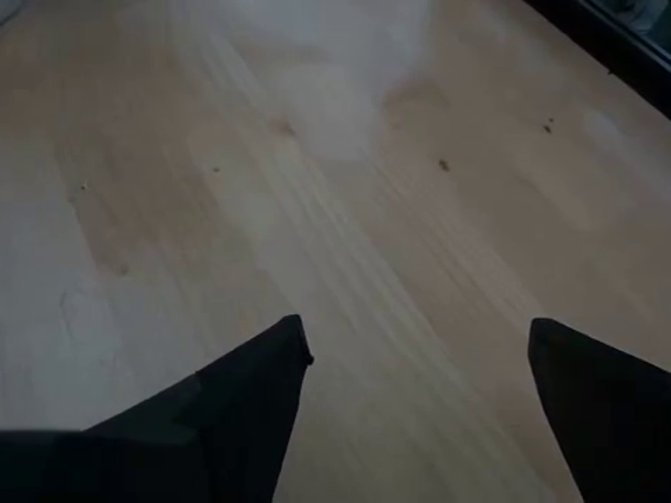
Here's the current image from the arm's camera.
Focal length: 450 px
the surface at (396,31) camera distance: 25.8 cm.
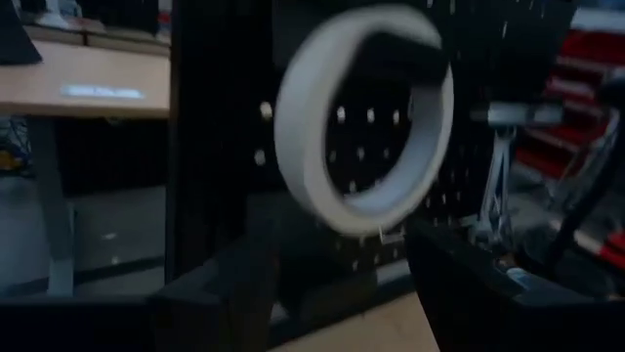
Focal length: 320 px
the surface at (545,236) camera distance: 57.6 cm.
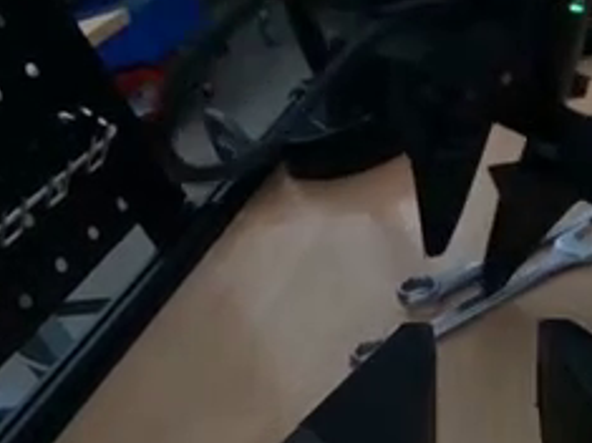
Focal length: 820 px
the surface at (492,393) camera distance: 33.4 cm.
